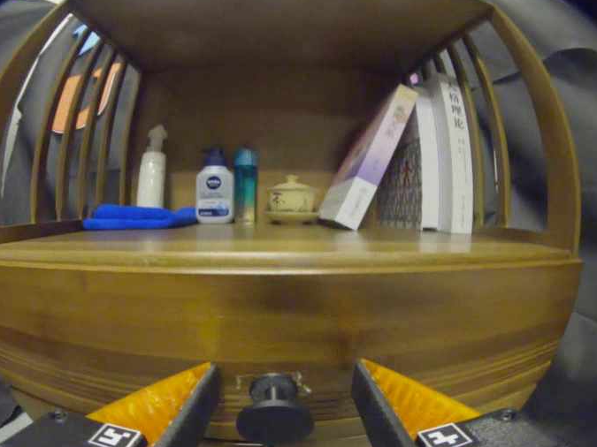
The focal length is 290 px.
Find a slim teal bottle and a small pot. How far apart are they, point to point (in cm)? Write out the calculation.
Slim teal bottle: at (243, 158), depth ~ 43.4 cm
Small pot: at (291, 195), depth ~ 40.0 cm
Offset across the image ~ 11.2 cm
Depth offset = 43.4 - 40.0 = 3.4 cm
Straight-line distance = sqrt(offset across the image**2 + depth offset**2) = sqrt(11.2**2 + 3.4**2) = 11.7 cm
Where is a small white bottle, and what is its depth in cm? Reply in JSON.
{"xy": [153, 162], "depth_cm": 40.9}
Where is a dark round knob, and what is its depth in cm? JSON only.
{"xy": [275, 420], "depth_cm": 10.6}
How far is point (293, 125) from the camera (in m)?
0.465
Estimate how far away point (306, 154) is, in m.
0.474
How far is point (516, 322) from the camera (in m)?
0.152
